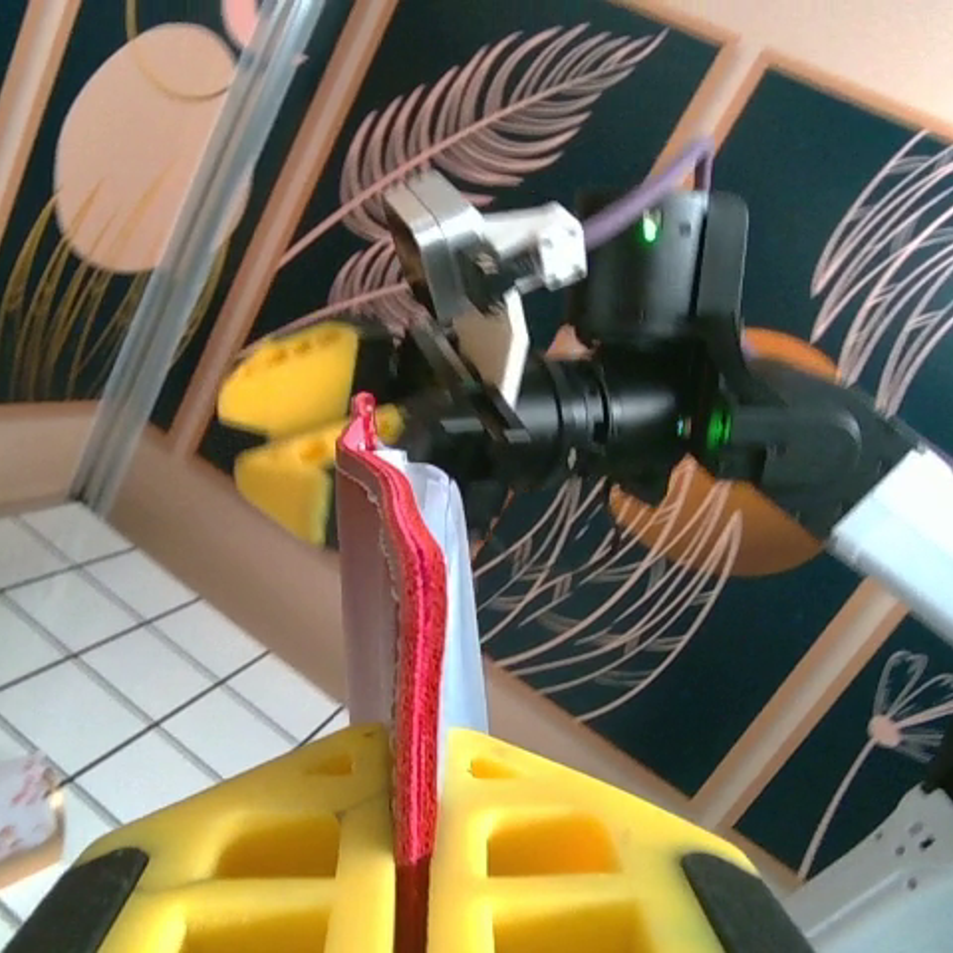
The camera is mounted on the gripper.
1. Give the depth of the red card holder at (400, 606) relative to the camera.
68 millimeters
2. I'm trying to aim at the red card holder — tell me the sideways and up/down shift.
Left 1 millimeter and up 32 millimeters
